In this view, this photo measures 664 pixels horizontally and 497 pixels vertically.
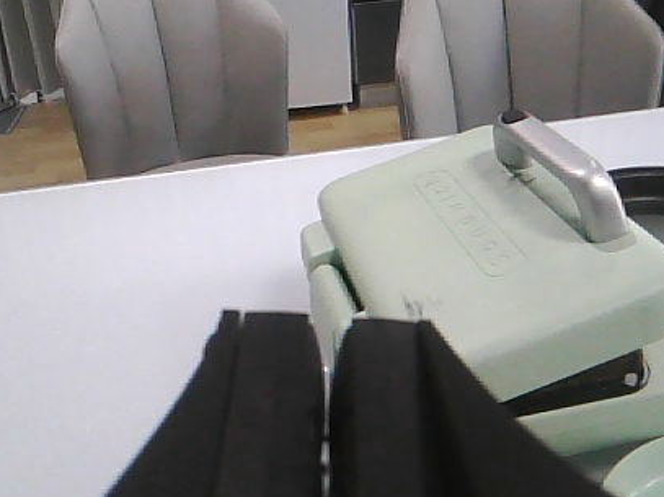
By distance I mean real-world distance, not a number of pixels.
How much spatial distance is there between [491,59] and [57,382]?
1.08 metres

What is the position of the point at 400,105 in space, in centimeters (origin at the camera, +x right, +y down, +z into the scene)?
(11.8, -24.7, 136.4)

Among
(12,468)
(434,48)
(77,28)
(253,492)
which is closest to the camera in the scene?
(253,492)

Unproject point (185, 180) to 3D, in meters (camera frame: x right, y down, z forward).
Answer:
(-0.169, -0.079, 0.915)

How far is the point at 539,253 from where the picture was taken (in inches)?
18.11

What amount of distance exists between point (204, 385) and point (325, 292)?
0.43 m

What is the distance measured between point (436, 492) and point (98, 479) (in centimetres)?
45.3

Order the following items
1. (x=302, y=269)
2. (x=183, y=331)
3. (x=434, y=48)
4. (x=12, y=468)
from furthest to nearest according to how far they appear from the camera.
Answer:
(x=434, y=48) → (x=302, y=269) → (x=183, y=331) → (x=12, y=468)

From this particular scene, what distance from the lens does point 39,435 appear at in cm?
53.5

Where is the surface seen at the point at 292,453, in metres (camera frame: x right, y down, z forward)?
(-0.004, 0.021, 0.086)

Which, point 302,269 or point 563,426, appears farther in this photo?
point 302,269

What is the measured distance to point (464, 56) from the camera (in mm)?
1424

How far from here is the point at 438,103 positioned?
4.555 ft

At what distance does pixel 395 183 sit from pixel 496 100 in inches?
37.46

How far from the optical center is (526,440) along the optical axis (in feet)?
0.27

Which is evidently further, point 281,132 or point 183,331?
point 281,132

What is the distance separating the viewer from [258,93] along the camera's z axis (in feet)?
5.70

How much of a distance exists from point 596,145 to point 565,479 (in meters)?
0.91

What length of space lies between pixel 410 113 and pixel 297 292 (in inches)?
29.29

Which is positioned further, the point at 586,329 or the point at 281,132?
the point at 281,132

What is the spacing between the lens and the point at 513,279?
1.472 ft

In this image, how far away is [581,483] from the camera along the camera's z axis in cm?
7.6

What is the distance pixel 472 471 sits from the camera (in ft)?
0.25
